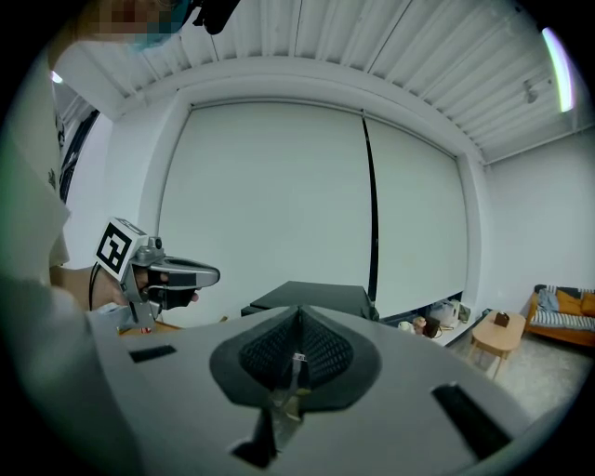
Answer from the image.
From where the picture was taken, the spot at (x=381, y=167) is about 110.2 centimeters away.
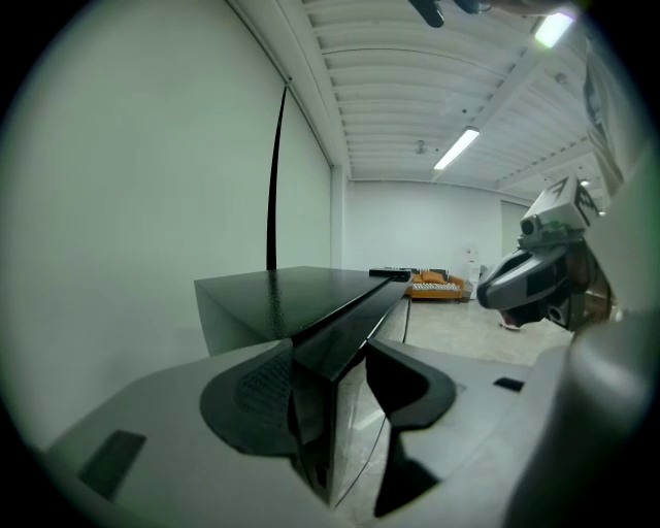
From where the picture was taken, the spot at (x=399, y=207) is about 344.3 centimeters away.
